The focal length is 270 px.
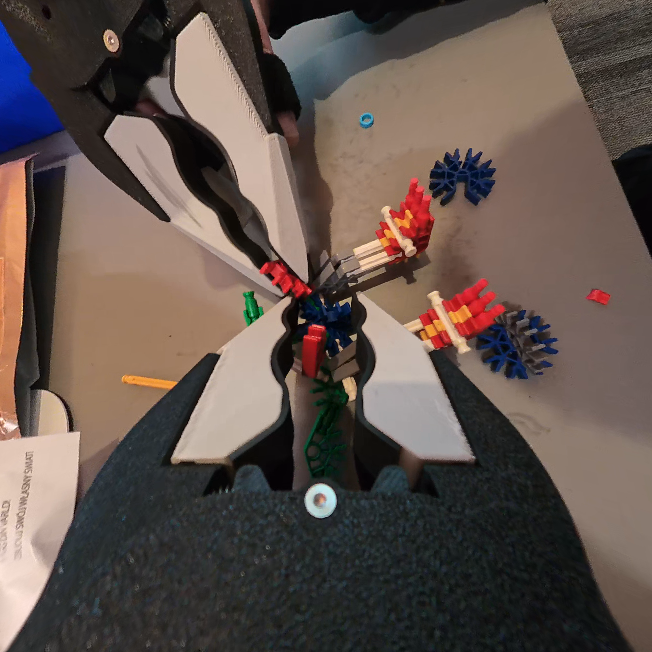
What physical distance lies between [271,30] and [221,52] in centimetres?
13.1

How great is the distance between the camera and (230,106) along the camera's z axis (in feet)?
0.343

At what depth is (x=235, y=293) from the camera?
0.616 ft

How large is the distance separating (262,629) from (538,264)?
0.197 meters

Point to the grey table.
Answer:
[533, 440]

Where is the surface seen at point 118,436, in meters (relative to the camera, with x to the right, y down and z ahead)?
(-0.140, 0.075, 0.184)

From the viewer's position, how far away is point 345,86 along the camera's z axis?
0.200 metres

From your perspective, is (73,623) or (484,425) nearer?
(73,623)

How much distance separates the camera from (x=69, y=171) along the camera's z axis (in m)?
0.228

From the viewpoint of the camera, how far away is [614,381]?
0.476 feet

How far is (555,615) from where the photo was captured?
0.127 ft

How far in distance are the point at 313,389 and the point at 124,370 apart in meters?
0.137

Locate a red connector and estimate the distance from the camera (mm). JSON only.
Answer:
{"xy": [284, 278], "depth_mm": 134}

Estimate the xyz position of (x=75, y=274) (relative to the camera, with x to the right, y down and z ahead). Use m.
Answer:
(-0.193, -0.039, 0.211)

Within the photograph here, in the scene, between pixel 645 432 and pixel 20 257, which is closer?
pixel 645 432

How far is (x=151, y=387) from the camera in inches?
7.33

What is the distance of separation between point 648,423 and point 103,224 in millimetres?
371

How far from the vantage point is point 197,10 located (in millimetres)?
94

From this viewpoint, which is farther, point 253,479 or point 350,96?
point 350,96
